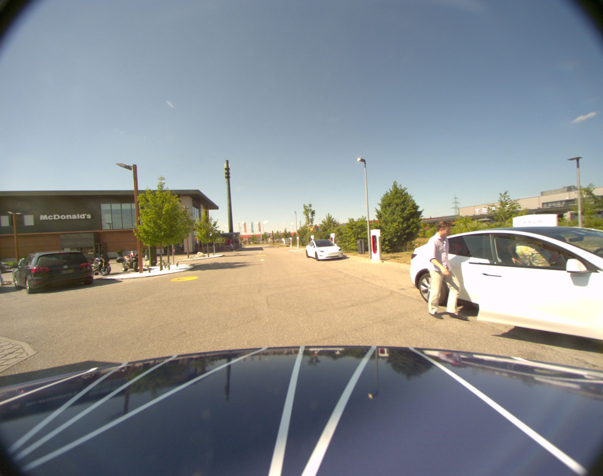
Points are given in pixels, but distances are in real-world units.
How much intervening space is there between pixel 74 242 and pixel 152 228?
27904mm

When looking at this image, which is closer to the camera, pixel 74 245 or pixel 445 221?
pixel 74 245

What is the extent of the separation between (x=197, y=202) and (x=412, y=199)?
3292 centimetres

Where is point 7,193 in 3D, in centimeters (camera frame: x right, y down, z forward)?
(-3602, -574, 2583)

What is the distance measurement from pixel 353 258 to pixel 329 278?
6.55m

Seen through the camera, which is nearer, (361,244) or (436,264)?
(436,264)

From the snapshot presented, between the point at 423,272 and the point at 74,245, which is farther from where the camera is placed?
the point at 74,245

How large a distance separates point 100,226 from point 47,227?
6.02 metres

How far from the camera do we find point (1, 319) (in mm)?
5361

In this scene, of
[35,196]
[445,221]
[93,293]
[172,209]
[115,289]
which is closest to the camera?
[93,293]

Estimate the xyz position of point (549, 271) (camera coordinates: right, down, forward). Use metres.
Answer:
(4.18, 0.53, 3.58)

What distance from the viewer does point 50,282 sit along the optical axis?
7.93 meters

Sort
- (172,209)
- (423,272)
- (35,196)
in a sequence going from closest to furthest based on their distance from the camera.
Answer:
(423,272)
(172,209)
(35,196)

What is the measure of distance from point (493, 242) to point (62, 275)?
44.2 feet

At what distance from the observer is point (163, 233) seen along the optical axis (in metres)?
11.1

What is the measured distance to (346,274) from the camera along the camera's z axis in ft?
32.4

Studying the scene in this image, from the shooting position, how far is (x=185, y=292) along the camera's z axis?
287 inches

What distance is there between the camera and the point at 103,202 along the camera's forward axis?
29418 millimetres

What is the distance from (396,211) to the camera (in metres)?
17.6

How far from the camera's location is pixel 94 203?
29193 millimetres

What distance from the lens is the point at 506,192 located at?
80.5 feet

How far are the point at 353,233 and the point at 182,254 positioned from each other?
1005 inches

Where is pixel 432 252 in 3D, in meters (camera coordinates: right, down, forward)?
(2.36, 0.23, 3.85)
